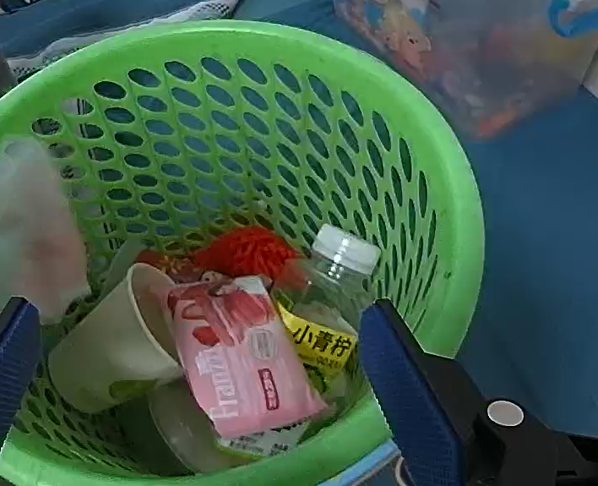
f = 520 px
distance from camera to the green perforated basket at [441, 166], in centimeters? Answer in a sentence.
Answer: By my estimate, the green perforated basket at [441, 166] is 22.4 cm from the camera.
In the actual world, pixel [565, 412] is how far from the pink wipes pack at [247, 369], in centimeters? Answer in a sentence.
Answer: Between pixel [565, 412] and the pink wipes pack at [247, 369], the distance is 37.3 cm.
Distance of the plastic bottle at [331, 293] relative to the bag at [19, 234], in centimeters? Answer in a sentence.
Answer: distance from the bag at [19, 234] to the plastic bottle at [331, 293] is roughly 18.0 cm
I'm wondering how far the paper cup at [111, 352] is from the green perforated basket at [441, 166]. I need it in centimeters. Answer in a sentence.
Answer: The segment joining the green perforated basket at [441, 166] and the paper cup at [111, 352] has a length of 19.7 cm.
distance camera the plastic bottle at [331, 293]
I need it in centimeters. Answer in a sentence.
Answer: The camera is separated from the plastic bottle at [331, 293] by 31.4 cm.
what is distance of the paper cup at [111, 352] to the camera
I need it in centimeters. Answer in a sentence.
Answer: The distance from the camera to the paper cup at [111, 352] is 27.3 cm.
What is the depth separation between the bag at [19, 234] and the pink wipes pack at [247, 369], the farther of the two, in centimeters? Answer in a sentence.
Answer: Along the optical axis, the pink wipes pack at [247, 369] is offset behind the bag at [19, 234] by 3.9 cm.
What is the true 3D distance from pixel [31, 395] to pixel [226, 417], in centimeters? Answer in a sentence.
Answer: The vector from pixel [31, 395] to pixel [226, 417] has a length of 10.2 cm.
